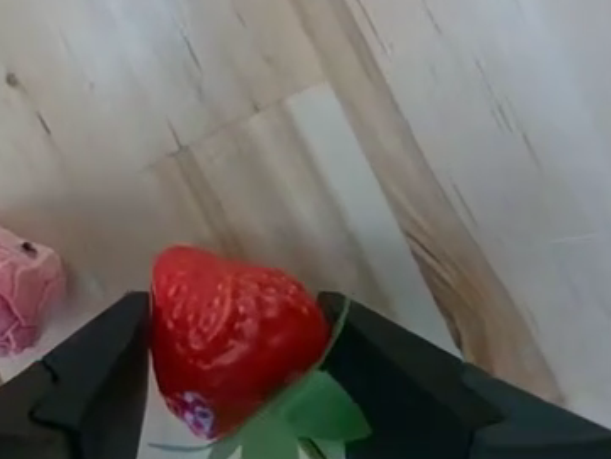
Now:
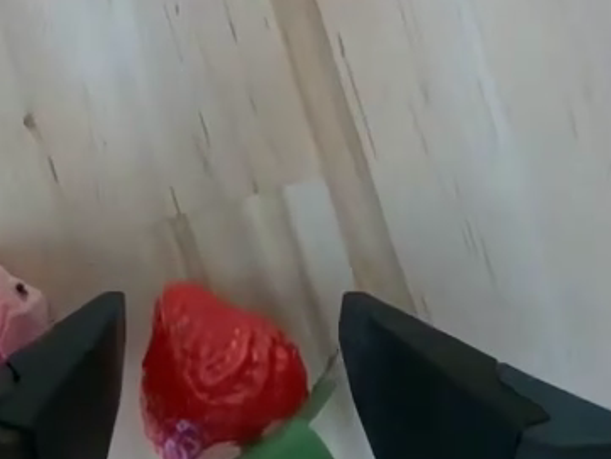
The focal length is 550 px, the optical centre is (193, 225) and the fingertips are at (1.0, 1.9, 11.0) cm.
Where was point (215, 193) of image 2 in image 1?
[214, 118]
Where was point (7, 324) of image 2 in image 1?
[17, 282]
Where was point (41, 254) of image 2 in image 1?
[47, 212]
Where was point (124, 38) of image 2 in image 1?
out of view
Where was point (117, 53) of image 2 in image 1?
out of view
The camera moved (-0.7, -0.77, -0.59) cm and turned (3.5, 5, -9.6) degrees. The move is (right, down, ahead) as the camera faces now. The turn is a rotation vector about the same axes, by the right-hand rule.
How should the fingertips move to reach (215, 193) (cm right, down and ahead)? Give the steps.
Match in image 1: (214, 118)
Lens distortion: small
Without the rotation = (214, 118) rotated by (-3.5, -5, 9.6) degrees = (181, 153)
Shift in y = 153 − 193 = -40 px
Pixels from centre = 153 − 225 = -72 px
Depth = (focal length × move down − pixels from centre × move ahead) ÷ shift = (550 × (-0.77) − (-72) × (-0.59)) ÷ (-40) = (-423.5 − 42.48) ÷ (-40) = -465.98 ÷ (-40) = 11.6 cm
Right of the camera = (x − centre x) × depth ÷ focal length = (215 − 193) × 11.6 ÷ 550 = 0.5 cm
Down from the camera = (y − centre y) × depth ÷ focal length = (193 − 225) × 11.6 ÷ 550 = -0.7 cm
Offset = (right, down, depth) − fingertips = (0.5, -0.7, 11.6) − (1.0, 1.9, 11.0) = (-0.5, -2.6, 0.6) cm
Between the fingers? no
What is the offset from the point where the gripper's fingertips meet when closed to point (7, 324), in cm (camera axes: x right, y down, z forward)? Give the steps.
Match in image 1: (17, 282)
Lens distortion: small
Without the rotation = (17, 282) rotated by (-3.5, -5, 9.6) degrees = (-49, 283)
Shift in x = -49 − 7 = -56 px
Pixels from centre = -49 − 193 = -242 px
Depth = (focal length × move right − pixels from centre × move ahead) ÷ shift = (550 × (-0.7) − (-242) × (-0.59)) ÷ (-56) = (-385 − 142.78) ÷ (-56) = -527.78 ÷ (-56) = 9.4 cm
Right of the camera = (x − centre x) × depth ÷ focal length = (7 − 193) × 9.4 ÷ 550 = -3.2 cm
Down from the camera = (y − centre y) × depth ÷ focal length = (324 − 225) × 9.4 ÷ 550 = 1.7 cm
Offset = (right, down, depth) − fingertips = (-3.2, 1.7, 9.4) − (1.0, 1.9, 11.0) = (-4.2, -0.2, -1.6) cm
Between the fingers? maybe
